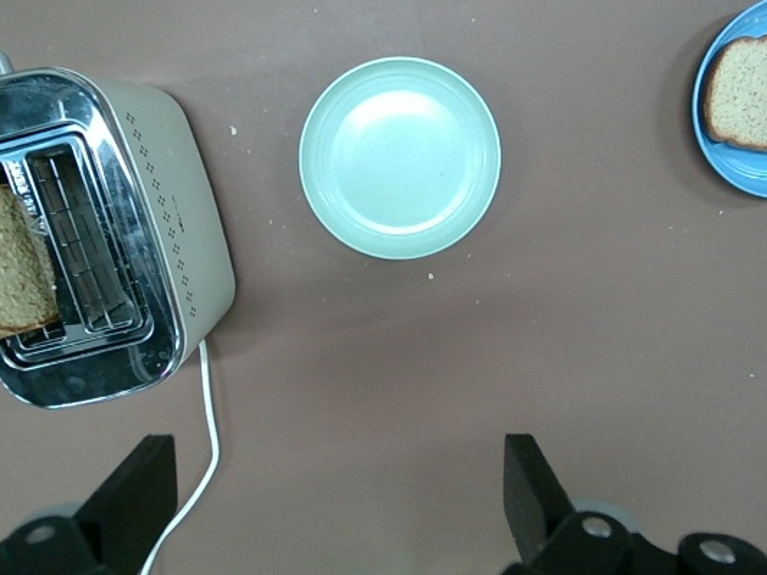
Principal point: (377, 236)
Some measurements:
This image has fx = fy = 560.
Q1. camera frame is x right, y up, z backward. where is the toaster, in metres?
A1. (-0.196, 0.056, -0.391)

